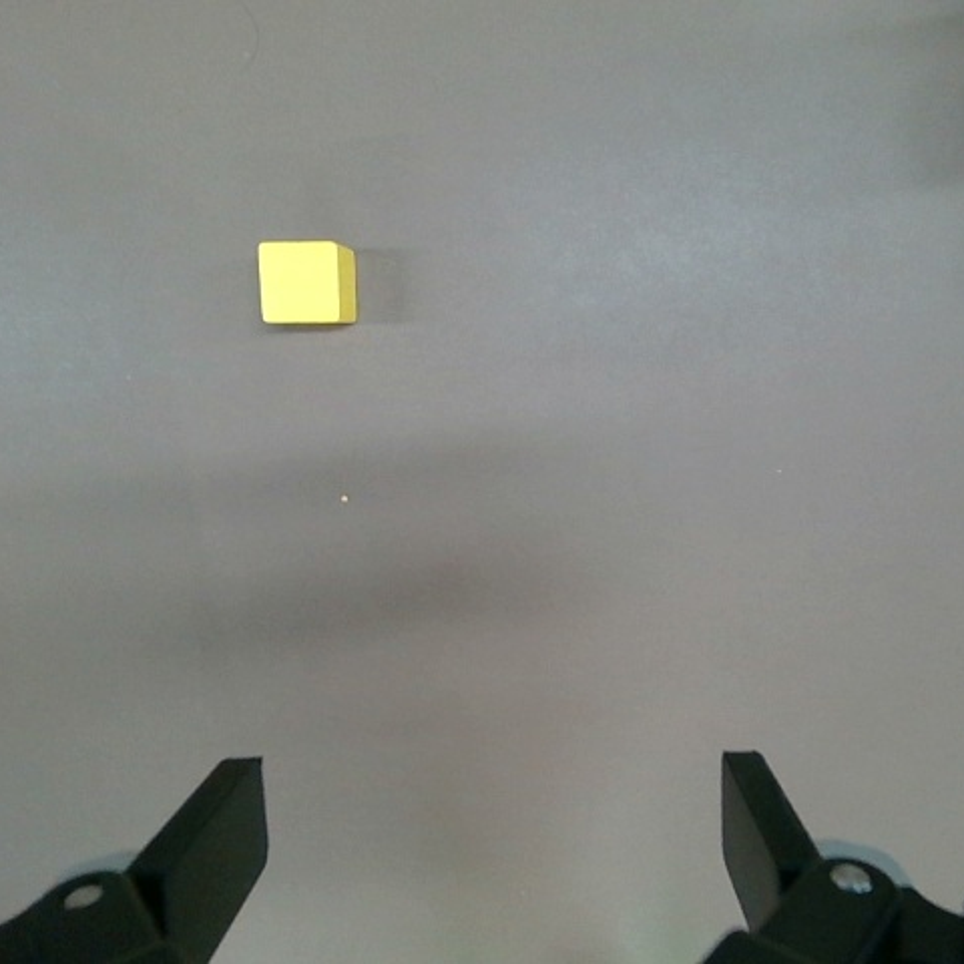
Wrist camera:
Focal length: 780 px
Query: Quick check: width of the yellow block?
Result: approx. 58 mm
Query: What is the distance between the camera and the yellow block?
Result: approx. 483 mm
